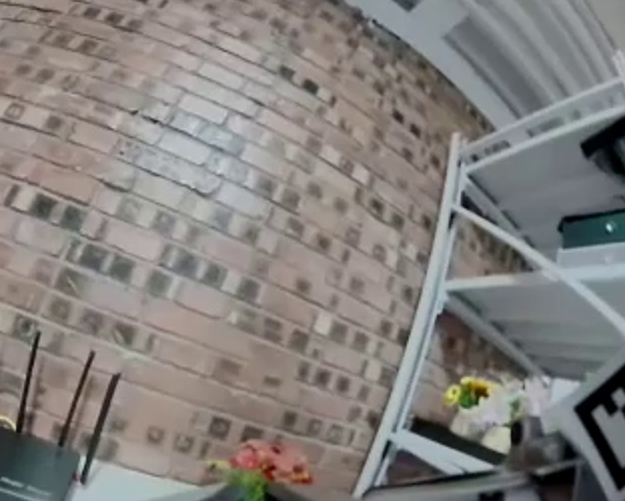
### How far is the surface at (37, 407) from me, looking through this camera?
Somewhere near 14.2 inches.

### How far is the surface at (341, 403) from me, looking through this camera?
Somewhere near 26.9 inches.

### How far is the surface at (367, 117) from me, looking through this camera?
Somewhere near 36.2 inches.

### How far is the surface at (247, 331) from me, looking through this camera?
Somewhere near 24.0 inches.

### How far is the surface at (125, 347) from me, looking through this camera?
Somewhere near 18.9 inches.

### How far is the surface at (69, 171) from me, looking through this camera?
Somewhere near 19.8 inches.

